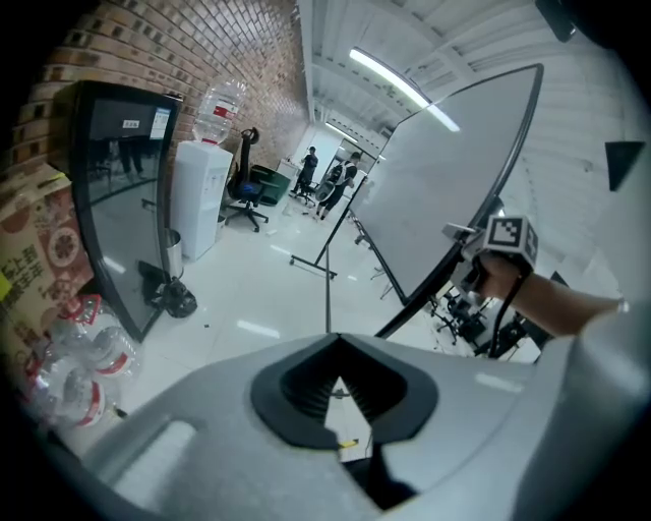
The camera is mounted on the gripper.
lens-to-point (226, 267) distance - 1.11 metres.
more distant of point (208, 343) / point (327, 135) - Point (327, 135).
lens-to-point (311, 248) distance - 2.06 metres.
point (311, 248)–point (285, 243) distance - 0.38 metres.
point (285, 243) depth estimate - 1.84 metres.
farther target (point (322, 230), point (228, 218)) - Point (322, 230).
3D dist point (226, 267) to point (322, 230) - 1.99 metres.
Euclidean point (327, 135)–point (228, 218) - 4.31 metres.
